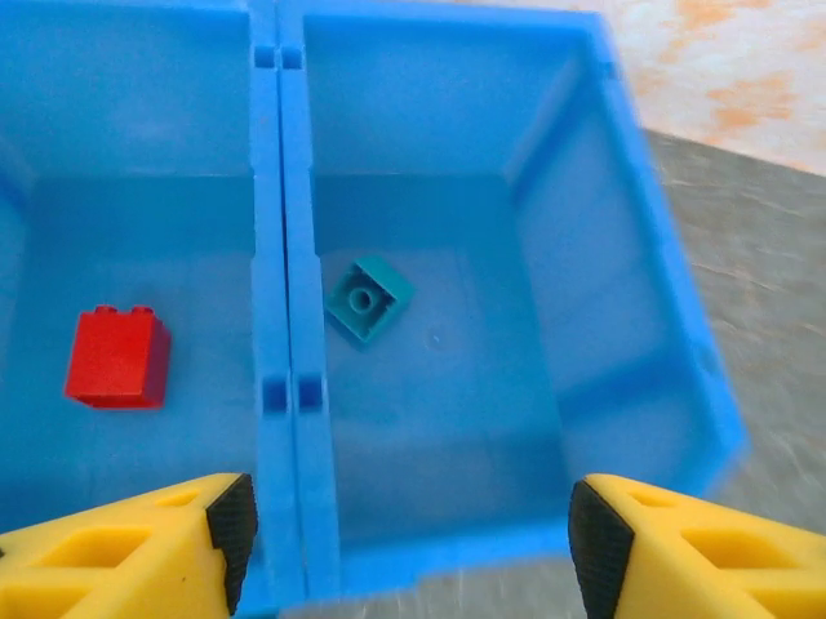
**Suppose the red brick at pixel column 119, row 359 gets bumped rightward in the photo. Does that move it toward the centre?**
yes

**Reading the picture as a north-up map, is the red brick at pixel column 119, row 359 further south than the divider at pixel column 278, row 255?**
yes

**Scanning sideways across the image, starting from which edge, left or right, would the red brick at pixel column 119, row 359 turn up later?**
right

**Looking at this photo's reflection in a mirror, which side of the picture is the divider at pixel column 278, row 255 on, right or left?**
right

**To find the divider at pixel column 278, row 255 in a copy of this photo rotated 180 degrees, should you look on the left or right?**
right

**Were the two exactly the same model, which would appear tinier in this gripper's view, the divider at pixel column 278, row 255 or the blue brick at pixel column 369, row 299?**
the blue brick

